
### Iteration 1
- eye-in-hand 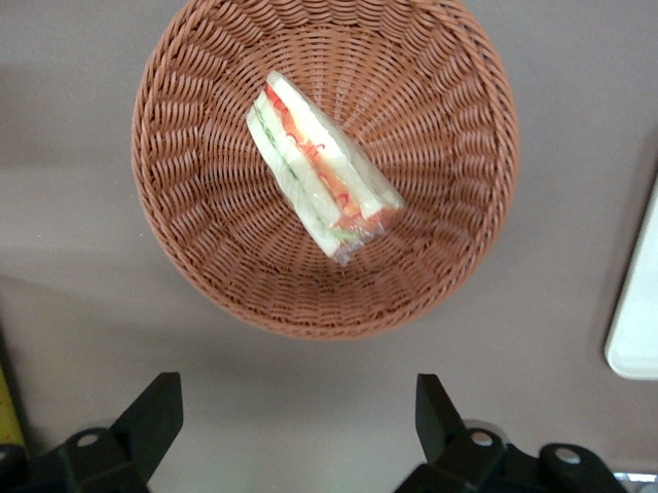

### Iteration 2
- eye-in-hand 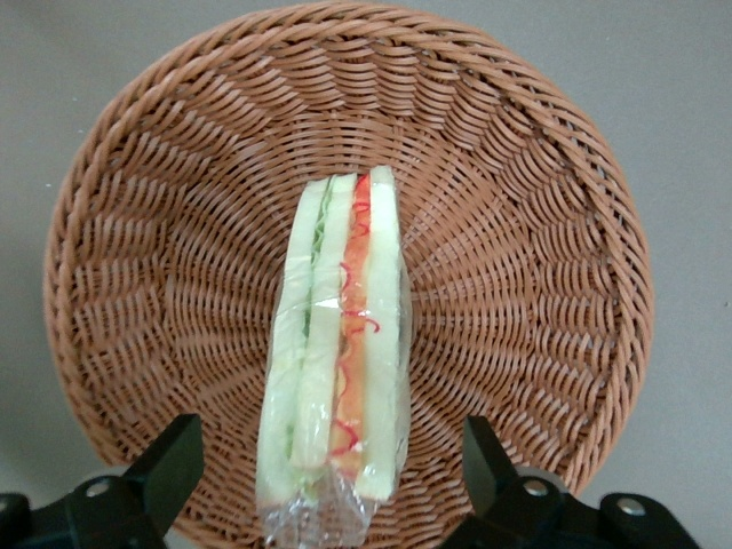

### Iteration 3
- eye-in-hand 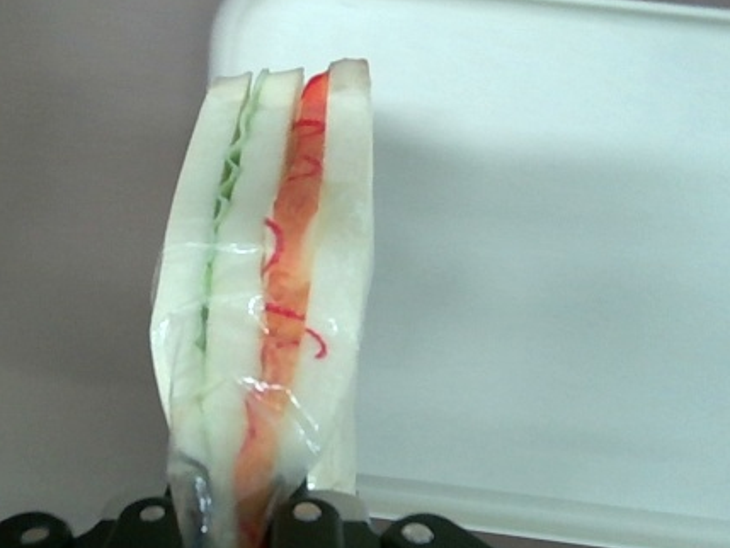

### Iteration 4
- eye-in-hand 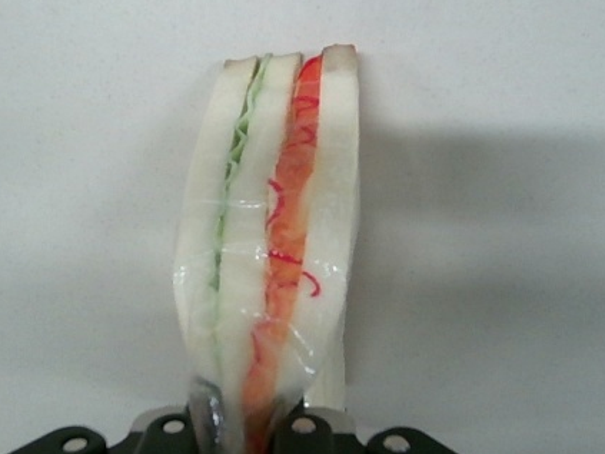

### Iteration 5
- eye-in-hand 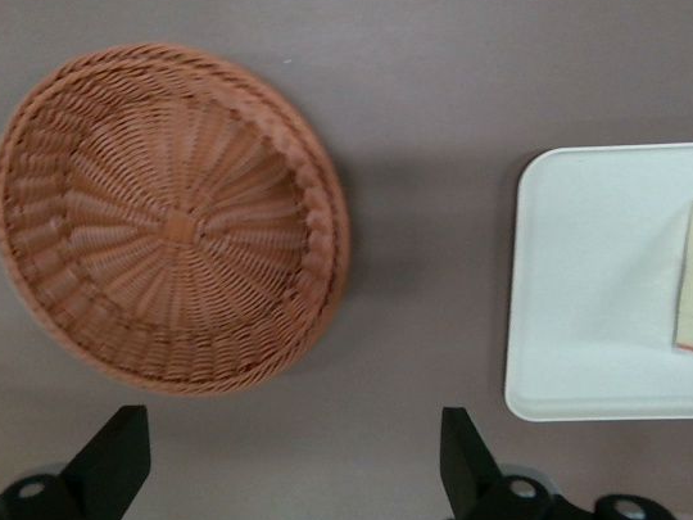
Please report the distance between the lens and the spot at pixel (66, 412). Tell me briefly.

52.3 cm from the camera.

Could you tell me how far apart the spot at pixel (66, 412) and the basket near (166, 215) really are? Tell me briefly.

Estimated: 26.3 cm.

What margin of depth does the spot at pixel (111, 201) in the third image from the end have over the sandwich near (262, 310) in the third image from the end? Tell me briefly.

About 16.2 cm further away.

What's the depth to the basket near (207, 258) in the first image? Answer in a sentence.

The basket near (207, 258) in the first image sits about 35.1 cm away.

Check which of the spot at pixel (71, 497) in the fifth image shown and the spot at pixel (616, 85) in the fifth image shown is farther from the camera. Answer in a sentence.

The spot at pixel (616, 85) in the fifth image shown is the more distant one.

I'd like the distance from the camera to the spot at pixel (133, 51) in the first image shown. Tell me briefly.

Roughly 32.7 cm from the viewpoint.

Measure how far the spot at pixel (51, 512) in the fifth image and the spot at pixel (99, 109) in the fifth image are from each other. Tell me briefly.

Somewhere around 37.6 cm.

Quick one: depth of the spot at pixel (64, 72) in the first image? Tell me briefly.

33.4 cm, roughly.

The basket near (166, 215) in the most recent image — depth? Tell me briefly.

Around 43.0 cm.

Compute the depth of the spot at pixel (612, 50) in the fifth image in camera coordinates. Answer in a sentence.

It's about 38.7 cm away.

